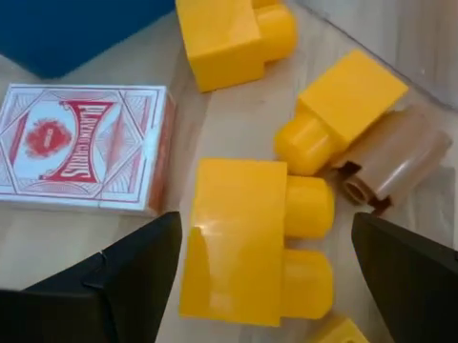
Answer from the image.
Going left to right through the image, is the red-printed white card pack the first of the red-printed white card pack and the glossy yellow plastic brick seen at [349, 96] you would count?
yes
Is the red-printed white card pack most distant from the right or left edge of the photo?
right
